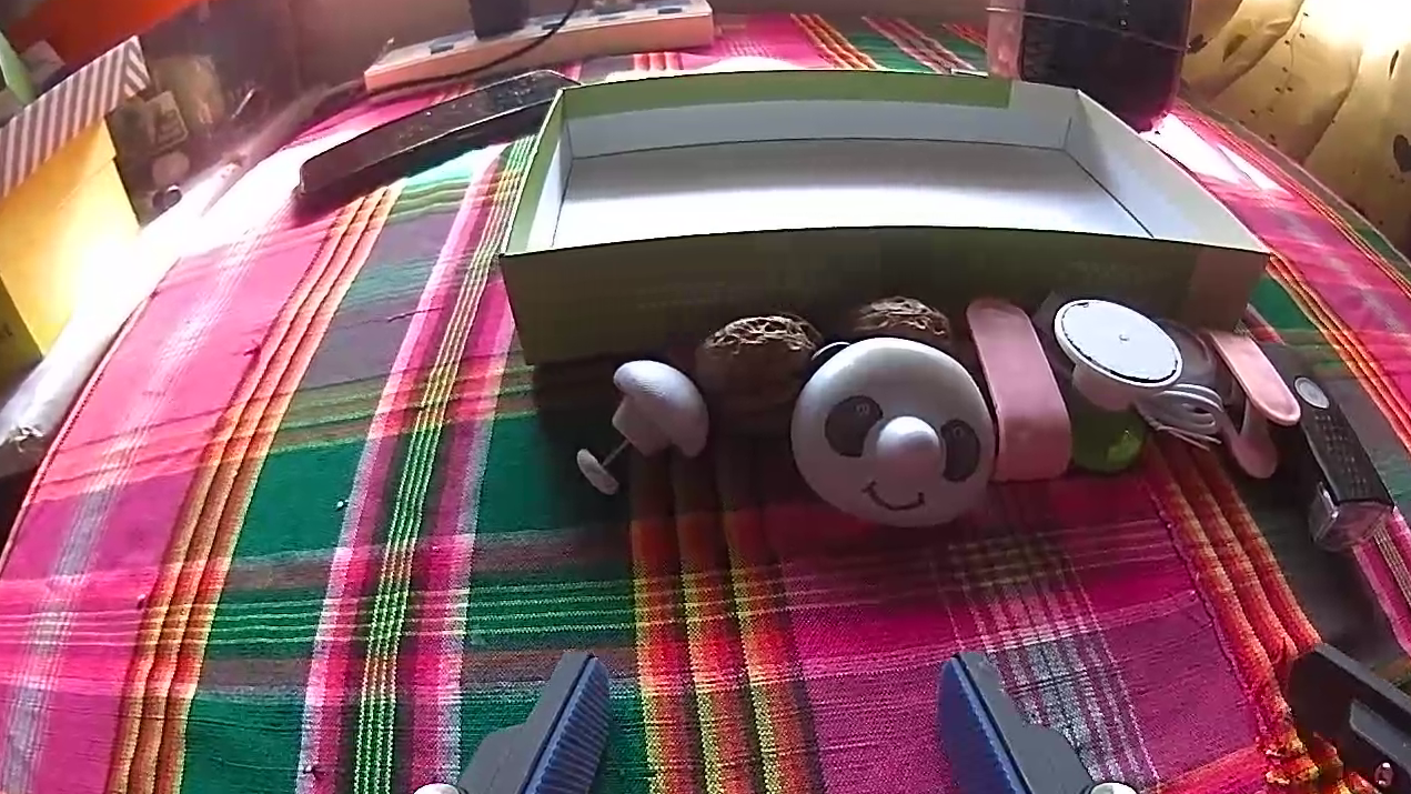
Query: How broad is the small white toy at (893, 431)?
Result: About 4.4 cm across.
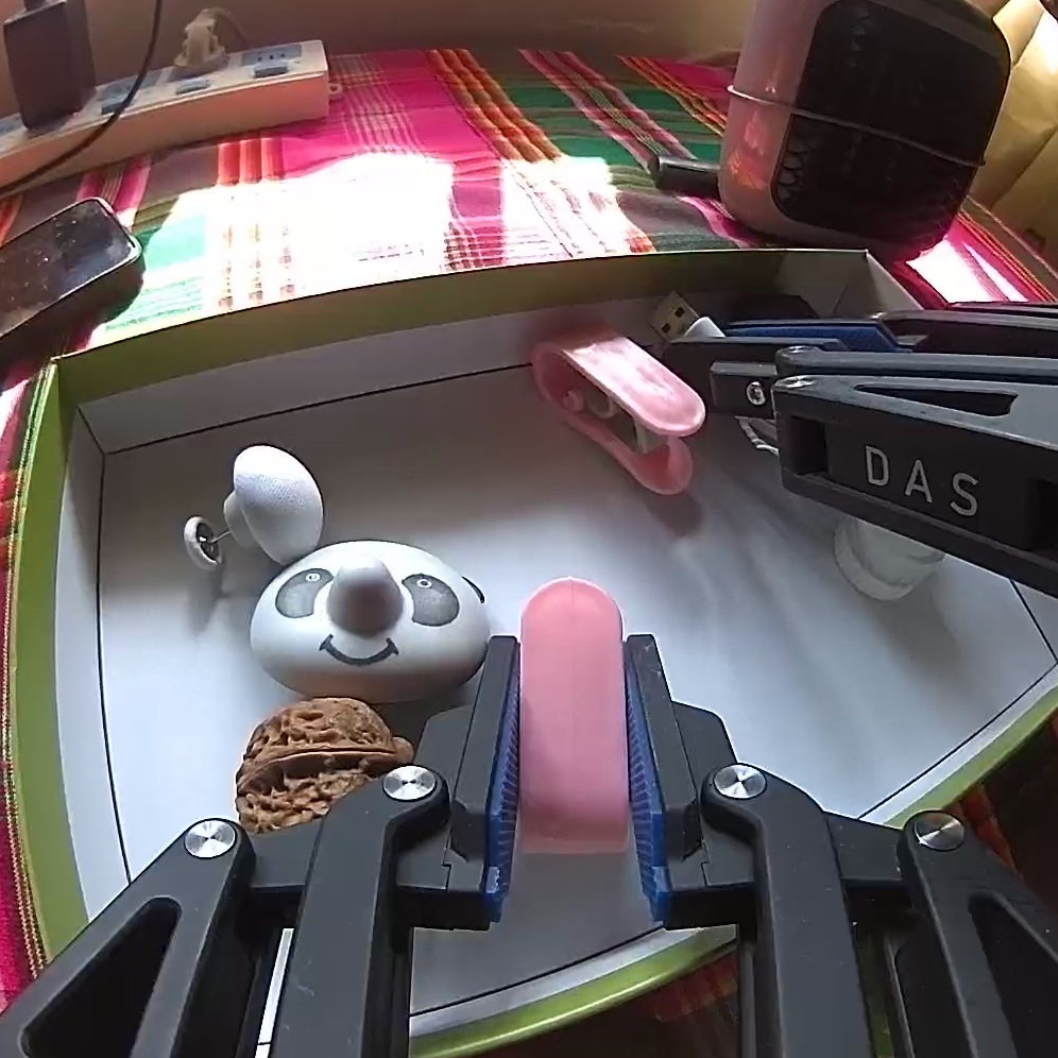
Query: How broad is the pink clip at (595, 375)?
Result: About 2.5 cm across.
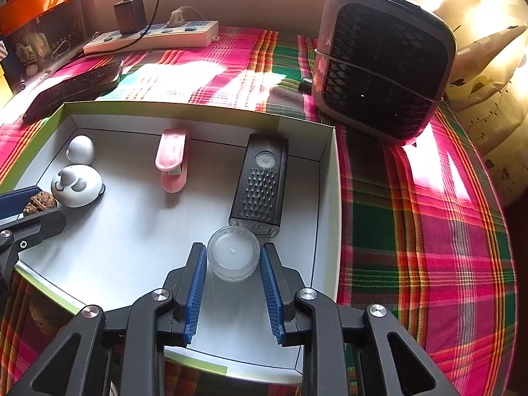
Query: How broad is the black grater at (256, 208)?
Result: About 2.7 cm across.
